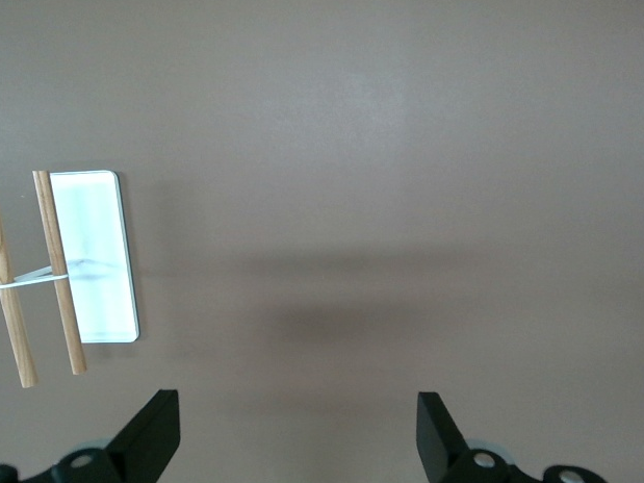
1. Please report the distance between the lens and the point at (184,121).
Looks like 20.3in.
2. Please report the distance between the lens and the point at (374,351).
Looks like 21.9in.
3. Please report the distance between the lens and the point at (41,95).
Looks like 20.6in.
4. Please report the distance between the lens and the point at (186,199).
Looks like 21.1in.
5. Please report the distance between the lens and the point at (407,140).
Looks like 19.7in.
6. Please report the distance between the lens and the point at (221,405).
Looks like 23.2in.
